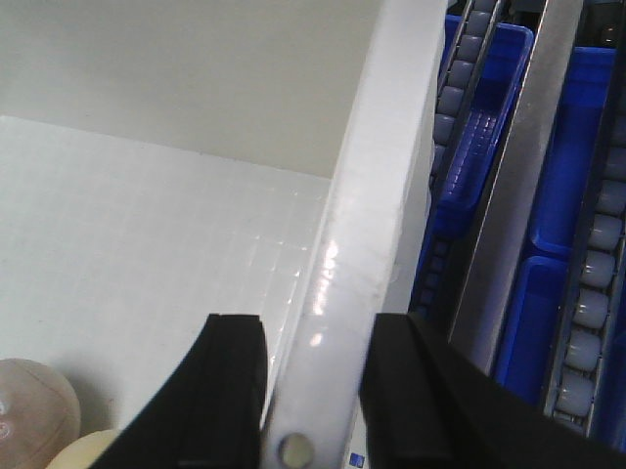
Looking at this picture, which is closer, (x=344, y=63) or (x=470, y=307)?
(x=344, y=63)

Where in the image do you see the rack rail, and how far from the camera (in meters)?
(514,195), 0.411 meters

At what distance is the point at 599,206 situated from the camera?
43.1 centimetres

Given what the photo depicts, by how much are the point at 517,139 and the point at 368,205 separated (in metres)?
0.366

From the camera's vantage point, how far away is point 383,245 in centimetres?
11.1

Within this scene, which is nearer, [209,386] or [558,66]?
[209,386]

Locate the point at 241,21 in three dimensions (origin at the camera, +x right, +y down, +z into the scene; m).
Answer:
(-0.030, -0.084, 0.206)

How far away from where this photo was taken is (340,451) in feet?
0.305

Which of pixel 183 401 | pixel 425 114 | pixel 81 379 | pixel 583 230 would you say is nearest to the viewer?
pixel 183 401

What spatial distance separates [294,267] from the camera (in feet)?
1.063

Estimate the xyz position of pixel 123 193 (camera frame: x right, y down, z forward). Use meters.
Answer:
(-0.141, -0.020, 0.366)

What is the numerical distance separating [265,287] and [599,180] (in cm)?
32.3

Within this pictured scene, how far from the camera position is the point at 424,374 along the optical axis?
0.092 m

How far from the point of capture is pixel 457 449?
7.3 centimetres

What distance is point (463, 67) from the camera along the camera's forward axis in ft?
1.591

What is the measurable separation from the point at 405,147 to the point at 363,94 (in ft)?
0.066

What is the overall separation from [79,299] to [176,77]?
0.180 meters

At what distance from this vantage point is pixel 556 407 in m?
0.371
